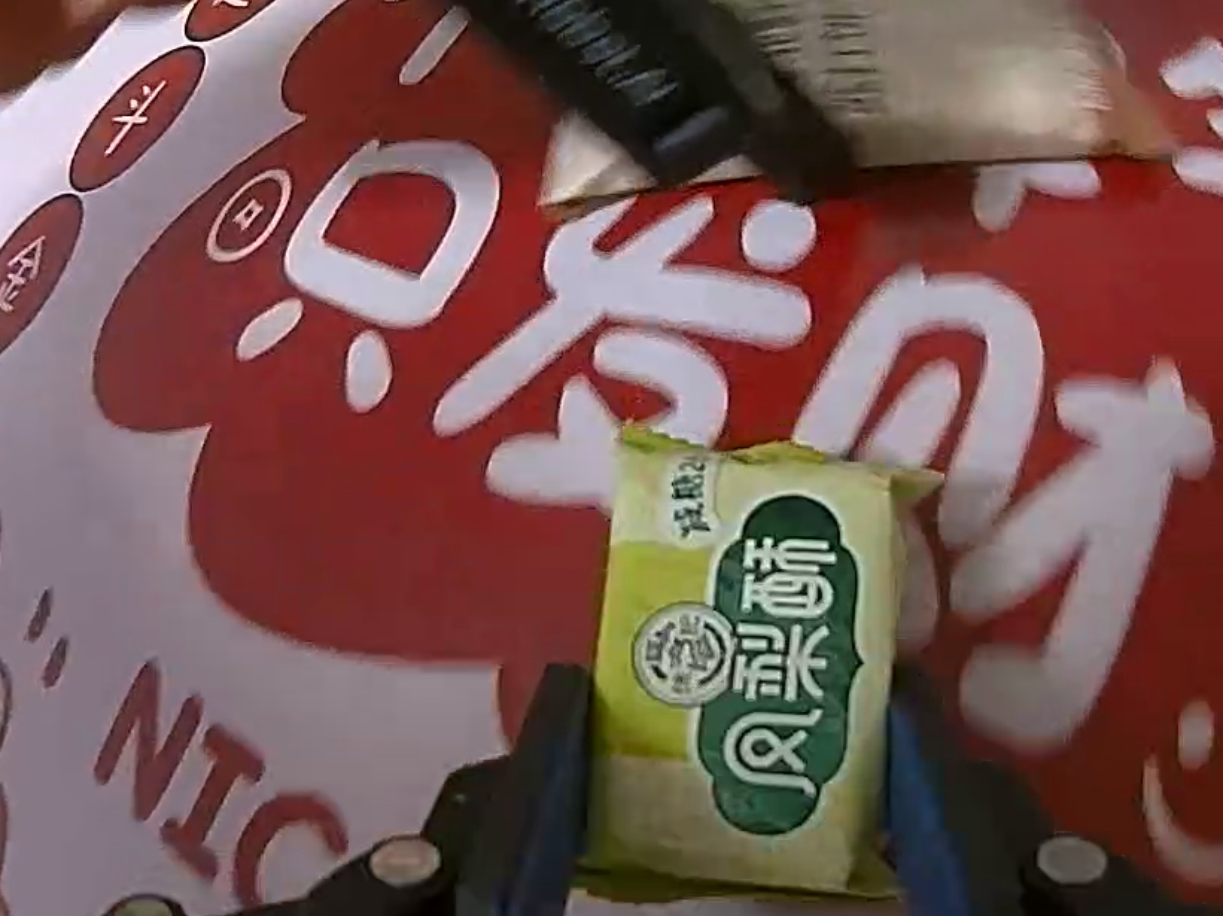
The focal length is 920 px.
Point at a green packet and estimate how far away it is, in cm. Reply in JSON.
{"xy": [758, 565], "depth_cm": 11.7}
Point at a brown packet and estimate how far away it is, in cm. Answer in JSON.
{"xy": [949, 60], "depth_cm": 18.3}
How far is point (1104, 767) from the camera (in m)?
0.132
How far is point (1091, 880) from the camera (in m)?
0.073
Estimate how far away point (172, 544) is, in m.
0.176
